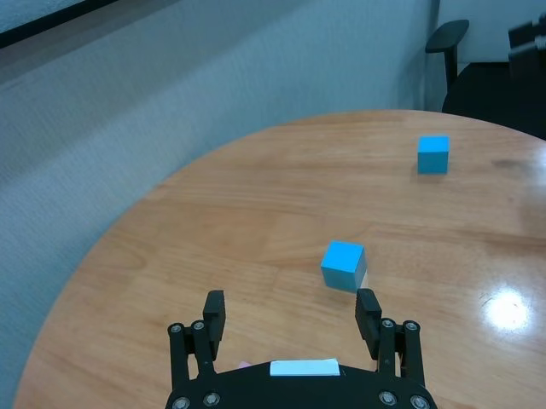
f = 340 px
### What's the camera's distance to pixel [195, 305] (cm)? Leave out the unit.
33.0

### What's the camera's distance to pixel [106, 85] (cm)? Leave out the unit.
43.5

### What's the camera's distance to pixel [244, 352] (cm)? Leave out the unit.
28.0

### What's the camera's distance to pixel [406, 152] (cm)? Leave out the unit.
41.4

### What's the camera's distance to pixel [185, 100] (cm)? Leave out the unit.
53.0

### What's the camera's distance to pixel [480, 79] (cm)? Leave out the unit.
110.7

